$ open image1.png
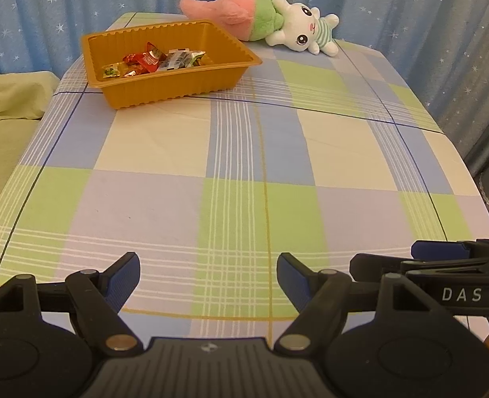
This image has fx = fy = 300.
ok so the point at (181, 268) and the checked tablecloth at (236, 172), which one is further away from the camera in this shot the checked tablecloth at (236, 172)
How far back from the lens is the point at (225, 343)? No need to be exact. about 62 millimeters
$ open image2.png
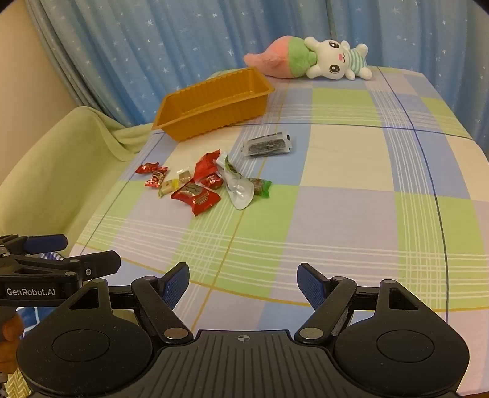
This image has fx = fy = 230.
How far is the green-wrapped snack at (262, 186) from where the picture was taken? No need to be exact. about 345 millimeters
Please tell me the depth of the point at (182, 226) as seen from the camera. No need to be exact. about 350 millimeters
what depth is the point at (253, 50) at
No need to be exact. about 784 millimeters
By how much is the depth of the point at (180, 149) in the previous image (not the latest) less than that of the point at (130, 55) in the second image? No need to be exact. 543 millimeters
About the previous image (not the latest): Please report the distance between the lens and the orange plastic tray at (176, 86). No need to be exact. about 424 millimeters
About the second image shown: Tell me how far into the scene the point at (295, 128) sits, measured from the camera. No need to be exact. about 443 millimeters
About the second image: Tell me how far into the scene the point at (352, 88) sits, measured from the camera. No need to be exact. about 509 millimeters
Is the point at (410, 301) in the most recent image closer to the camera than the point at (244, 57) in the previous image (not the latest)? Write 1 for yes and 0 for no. 1
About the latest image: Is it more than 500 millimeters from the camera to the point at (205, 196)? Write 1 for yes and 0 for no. 0
